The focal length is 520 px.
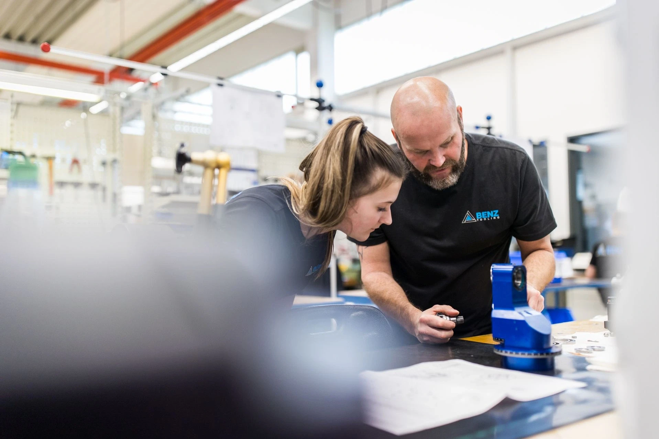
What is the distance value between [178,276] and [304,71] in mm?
6882

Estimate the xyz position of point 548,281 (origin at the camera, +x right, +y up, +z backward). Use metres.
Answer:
(0.65, -0.18, -1.55)

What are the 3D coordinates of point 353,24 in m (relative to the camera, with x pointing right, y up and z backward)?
(0.29, 2.32, -6.18)

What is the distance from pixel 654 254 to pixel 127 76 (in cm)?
708

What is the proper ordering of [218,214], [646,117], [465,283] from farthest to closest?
[465,283] > [218,214] > [646,117]

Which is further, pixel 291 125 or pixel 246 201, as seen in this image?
pixel 291 125

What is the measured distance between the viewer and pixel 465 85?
18.4ft

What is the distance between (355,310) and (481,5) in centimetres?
459

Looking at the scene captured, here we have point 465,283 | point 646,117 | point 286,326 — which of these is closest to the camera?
point 646,117

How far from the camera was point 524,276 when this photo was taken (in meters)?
0.96

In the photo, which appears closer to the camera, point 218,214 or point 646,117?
point 646,117

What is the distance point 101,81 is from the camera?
24.6ft

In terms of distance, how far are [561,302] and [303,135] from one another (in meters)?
2.58

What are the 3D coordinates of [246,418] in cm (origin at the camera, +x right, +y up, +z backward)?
(-6, -15, -39)

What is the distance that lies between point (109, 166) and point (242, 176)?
797 millimetres

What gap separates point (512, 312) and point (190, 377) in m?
0.72

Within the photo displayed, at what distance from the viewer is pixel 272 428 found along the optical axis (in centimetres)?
41

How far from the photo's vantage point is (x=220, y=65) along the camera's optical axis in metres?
7.88

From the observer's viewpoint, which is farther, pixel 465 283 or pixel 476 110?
pixel 476 110

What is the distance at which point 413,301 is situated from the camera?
5.40 ft

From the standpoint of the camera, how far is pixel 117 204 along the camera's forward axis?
2.97 meters

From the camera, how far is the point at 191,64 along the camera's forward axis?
7828mm

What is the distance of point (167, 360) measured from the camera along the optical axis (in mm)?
346
